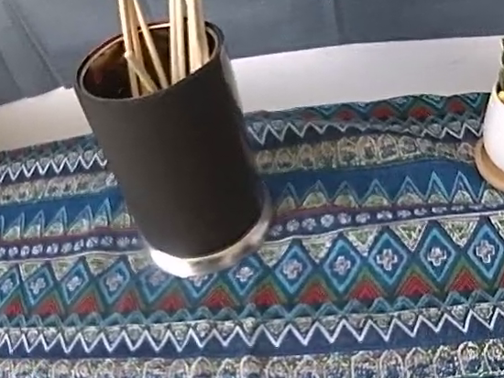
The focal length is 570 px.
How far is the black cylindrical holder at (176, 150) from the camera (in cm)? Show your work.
Physical size ≈ 9.8 cm
Opposite edges: (110, 169), (245, 130)
Apparent size = √((245 - 110)² + (169 - 130)²) = 141 px
Depth = focal length · physical size / apparent size = 570 · 9.8 / 141 = 39.6 cm
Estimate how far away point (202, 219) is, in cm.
41.4
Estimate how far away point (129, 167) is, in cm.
37.9
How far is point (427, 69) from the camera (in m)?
0.60
